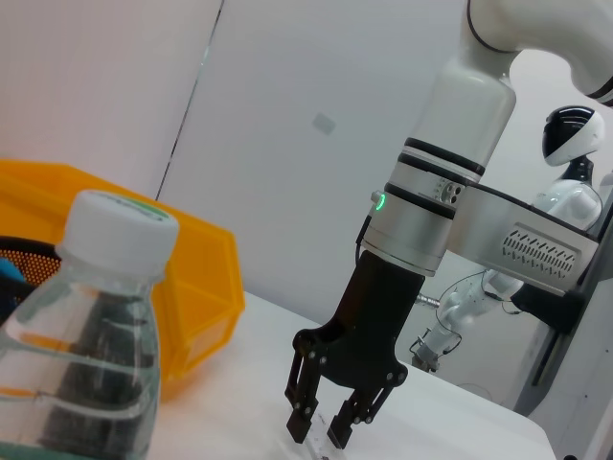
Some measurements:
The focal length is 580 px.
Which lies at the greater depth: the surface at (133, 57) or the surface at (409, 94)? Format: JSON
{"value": "surface at (409, 94)"}
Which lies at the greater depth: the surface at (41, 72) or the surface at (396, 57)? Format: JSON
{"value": "surface at (396, 57)"}
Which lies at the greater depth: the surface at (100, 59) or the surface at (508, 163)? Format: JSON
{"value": "surface at (508, 163)"}
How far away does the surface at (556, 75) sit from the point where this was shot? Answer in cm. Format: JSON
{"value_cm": 224.4}
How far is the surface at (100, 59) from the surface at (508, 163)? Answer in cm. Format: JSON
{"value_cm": 198.8}
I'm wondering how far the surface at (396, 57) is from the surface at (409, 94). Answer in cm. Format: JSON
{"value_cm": 5.2}
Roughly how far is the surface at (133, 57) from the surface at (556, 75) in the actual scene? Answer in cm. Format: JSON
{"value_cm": 199.9}
